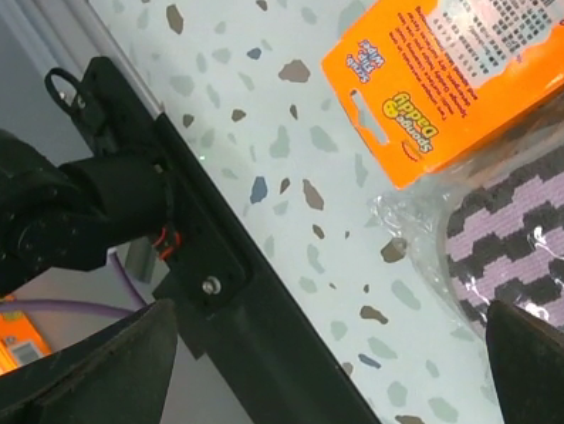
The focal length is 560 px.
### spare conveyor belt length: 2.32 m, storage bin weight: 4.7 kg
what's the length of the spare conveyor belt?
2.32 m

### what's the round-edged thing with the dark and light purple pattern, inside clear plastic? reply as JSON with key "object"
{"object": "scrubber or sponge"}

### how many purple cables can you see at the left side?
There is one purple cable.

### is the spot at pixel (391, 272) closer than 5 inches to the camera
Nope.

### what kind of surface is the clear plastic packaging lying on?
on a pale speckled surface

